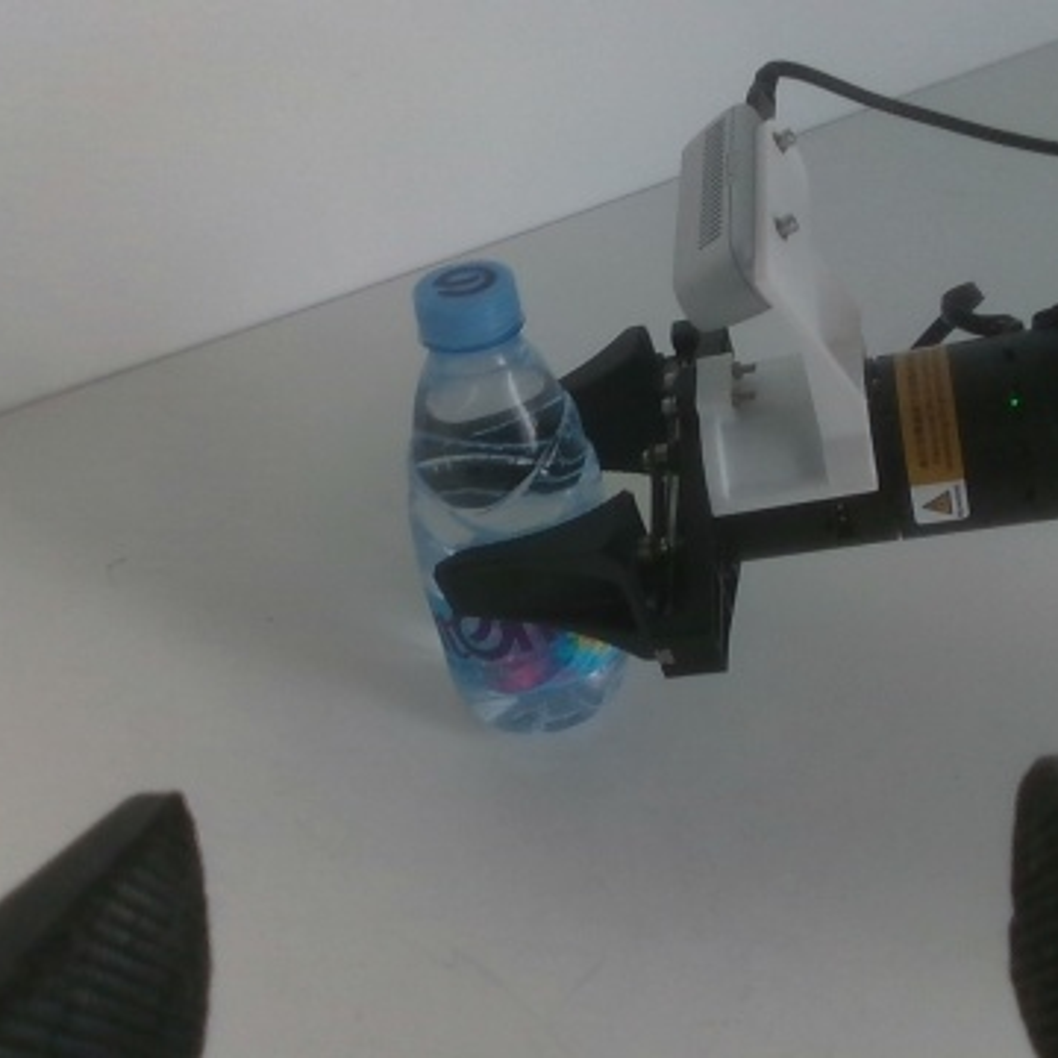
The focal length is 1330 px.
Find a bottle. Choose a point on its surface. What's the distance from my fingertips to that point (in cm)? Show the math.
Where the fingertips would meet: pixel (621, 874), depth ≈ 11.9 cm
Bottle: pixel (504, 465), depth ≈ 38.8 cm
Forward = object depth - fingertip depth = 38.8 - 11.9 = 26.9 cm
Right of the fingertips ≈ -2.5 cm
Down from the fingertips ≈ -4.9 cm
Straight-line distance = √(forward² + right² + down²) = √(26.9² + (-2.5)² + (-4.9)²) = 27.5 cm
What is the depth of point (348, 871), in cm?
45.6
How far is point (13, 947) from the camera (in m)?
0.09
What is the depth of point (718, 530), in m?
0.38
